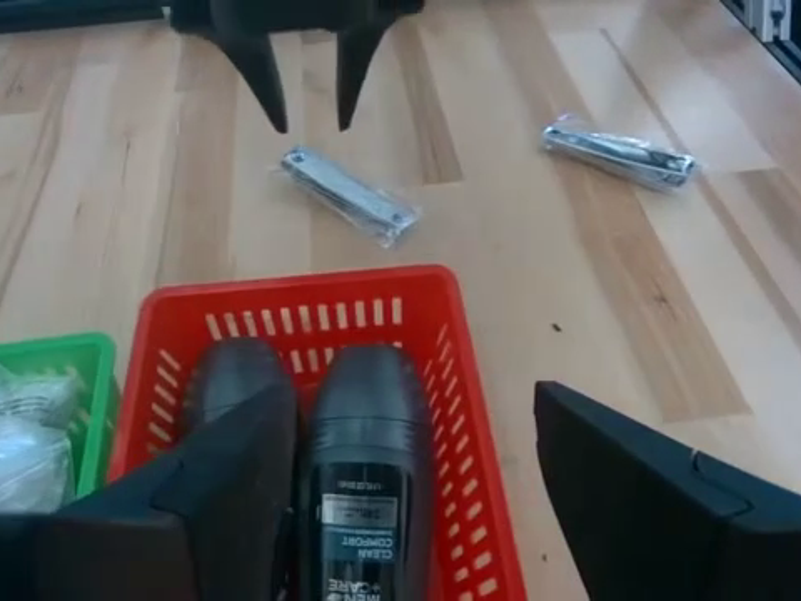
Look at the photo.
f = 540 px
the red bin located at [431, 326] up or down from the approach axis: Down.
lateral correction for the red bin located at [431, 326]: Right: 0.011 m.
